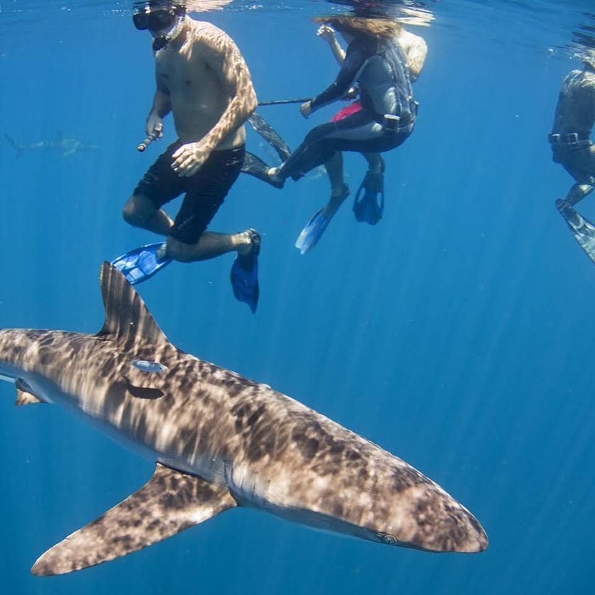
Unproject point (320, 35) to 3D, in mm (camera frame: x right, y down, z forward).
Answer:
(453, -5259, 10641)

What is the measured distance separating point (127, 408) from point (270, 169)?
6.98 metres

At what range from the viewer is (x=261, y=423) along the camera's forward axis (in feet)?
14.2

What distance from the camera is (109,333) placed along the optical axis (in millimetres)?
5227

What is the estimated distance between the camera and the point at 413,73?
10.6 m

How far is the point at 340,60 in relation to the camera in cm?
1014

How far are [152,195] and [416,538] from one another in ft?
19.6

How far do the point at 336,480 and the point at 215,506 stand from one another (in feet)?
3.10

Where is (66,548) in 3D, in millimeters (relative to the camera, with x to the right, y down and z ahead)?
(-1585, 1721, 3646)

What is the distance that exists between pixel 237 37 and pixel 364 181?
874 inches

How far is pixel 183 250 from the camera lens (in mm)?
7941

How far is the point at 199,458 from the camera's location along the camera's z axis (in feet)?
14.0

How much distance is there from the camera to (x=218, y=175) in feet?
24.3

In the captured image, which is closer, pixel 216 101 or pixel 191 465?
pixel 191 465

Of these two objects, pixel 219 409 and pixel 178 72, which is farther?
pixel 178 72

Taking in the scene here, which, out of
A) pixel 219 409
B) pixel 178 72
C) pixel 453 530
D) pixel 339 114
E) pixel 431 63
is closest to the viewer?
pixel 453 530

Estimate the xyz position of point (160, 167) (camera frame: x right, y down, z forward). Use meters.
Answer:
(-1.95, -1.86, 7.56)

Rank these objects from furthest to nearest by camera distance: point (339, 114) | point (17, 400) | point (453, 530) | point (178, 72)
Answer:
point (339, 114) → point (178, 72) → point (17, 400) → point (453, 530)

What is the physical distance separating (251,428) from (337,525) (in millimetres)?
1030

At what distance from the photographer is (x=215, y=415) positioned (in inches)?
174

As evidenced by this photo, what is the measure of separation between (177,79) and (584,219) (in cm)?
1120

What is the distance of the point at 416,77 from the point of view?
35.8ft

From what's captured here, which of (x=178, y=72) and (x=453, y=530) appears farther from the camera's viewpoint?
(x=178, y=72)
